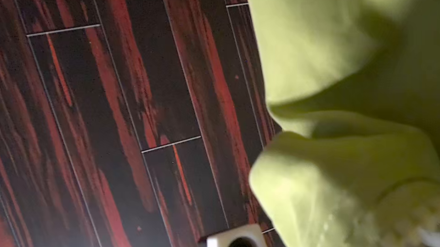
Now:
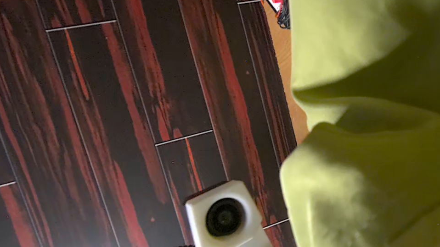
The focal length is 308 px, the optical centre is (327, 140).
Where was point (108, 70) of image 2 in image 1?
[92, 75]
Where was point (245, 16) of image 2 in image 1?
[234, 19]
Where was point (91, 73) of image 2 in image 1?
[74, 78]
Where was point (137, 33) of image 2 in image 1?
[122, 37]
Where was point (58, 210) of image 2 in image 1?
[40, 220]
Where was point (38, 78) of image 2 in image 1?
[19, 84]
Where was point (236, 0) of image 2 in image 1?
[225, 3]
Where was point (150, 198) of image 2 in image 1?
[136, 206]
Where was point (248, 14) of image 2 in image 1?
[237, 17]
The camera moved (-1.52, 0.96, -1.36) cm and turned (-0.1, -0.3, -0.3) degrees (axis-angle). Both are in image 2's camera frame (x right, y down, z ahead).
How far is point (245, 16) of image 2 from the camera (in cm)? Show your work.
Match in image 1: (234, 19)
Lens distortion: small, but non-square pixels can throw off triangulation
Depth: about 65.6 cm
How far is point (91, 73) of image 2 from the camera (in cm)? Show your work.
Match in image 1: (74, 78)
Lens distortion: small
Corrected for the turn = (74, 78) rotated by (0.1, 0.3, 0.3) degrees = (77, 76)
Parallax in x = 77 - 91 = -14 px
Pixels from centre = 77 - 327 = -250 px
Depth = (focal length * move right - pixels from centre * move ahead) / parallax = (308 * (-1.52) - (-250) * (-1.36)) / (-14) = (-468.16 - 340) / (-14) = -808.16 / (-14) = 57.7 cm
